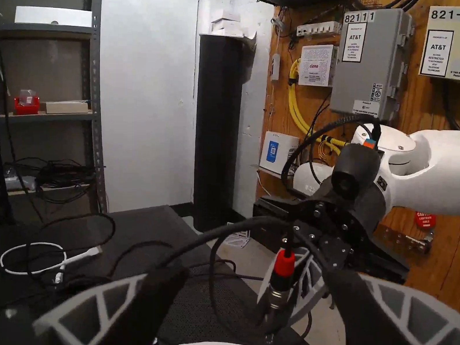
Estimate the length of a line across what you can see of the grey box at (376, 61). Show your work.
Real span: about 24.8 cm
Edges: (338, 55), (407, 67)
Apparent span = sqrt((407 - 338)^2 + (67 - 55)^2) = 70 px
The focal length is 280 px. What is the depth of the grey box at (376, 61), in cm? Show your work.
Distance from the camera = focal length * real span / apparent span = 280 * 24.8 / 70 = 99.2 cm
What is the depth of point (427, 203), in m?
0.31
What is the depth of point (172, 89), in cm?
171.4
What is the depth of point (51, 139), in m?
1.39
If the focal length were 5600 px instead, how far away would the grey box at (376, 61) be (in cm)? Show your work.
Distance from the camera = focal length * real span / apparent span = 5600 * 24.8 / 70 = 1984.0 cm
